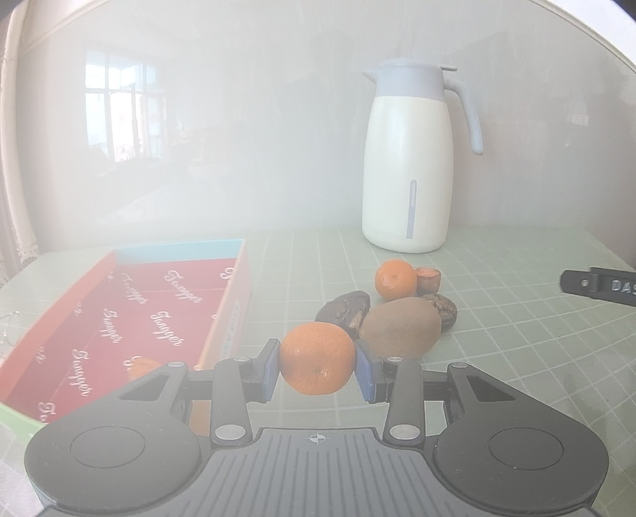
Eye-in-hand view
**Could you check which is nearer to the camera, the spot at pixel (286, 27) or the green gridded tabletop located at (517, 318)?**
the green gridded tabletop located at (517, 318)

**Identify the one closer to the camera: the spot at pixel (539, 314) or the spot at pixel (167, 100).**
the spot at pixel (539, 314)

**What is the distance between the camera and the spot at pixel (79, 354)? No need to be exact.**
approx. 20 centimetres

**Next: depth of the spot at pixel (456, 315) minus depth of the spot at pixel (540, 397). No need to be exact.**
approx. 7 centimetres

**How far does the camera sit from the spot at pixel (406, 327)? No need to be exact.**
approx. 19 centimetres

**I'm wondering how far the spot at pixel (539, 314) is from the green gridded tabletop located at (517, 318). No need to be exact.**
approx. 3 centimetres

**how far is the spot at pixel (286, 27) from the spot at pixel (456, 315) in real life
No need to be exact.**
approx. 47 centimetres

